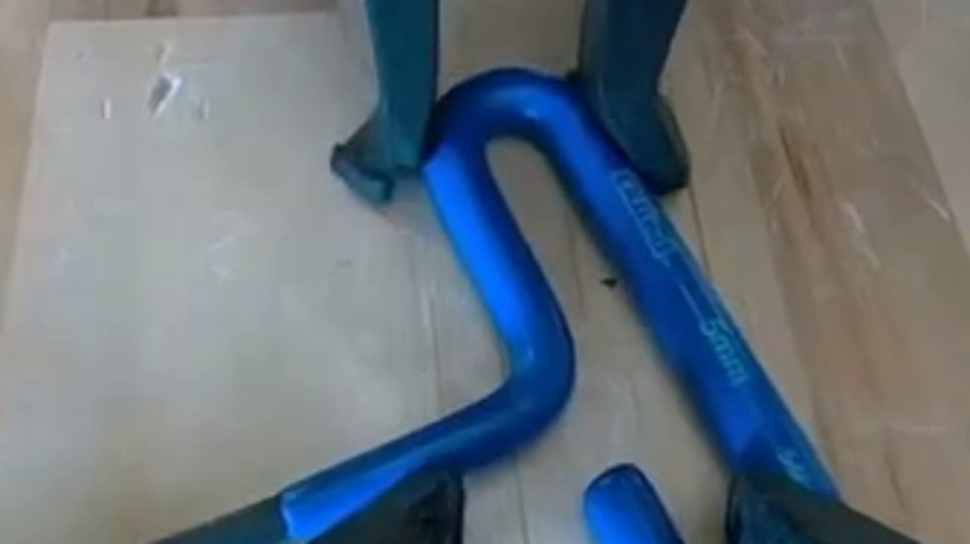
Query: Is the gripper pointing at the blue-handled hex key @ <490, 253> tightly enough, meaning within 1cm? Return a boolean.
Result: false
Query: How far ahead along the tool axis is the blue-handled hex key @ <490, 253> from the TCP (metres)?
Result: 0.023m
